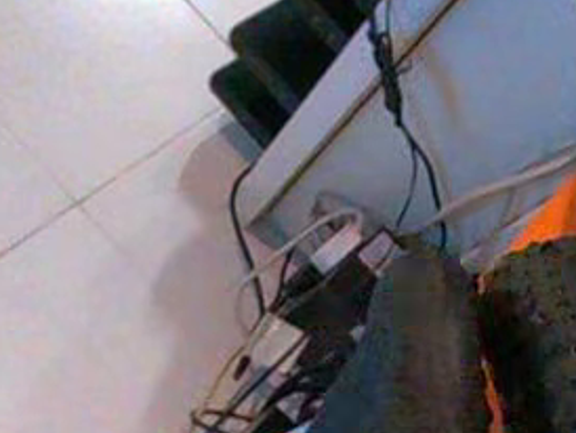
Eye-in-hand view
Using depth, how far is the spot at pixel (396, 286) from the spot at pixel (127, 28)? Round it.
94 centimeters

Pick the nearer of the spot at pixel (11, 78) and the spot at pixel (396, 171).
The spot at pixel (396, 171)

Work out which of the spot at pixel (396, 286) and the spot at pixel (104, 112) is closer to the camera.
The spot at pixel (396, 286)

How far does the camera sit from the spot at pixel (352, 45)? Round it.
66 centimeters

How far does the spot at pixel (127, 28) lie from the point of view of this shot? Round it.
98 centimeters

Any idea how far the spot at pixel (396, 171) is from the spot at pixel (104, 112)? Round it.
36 centimeters

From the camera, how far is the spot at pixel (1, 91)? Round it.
91 centimeters

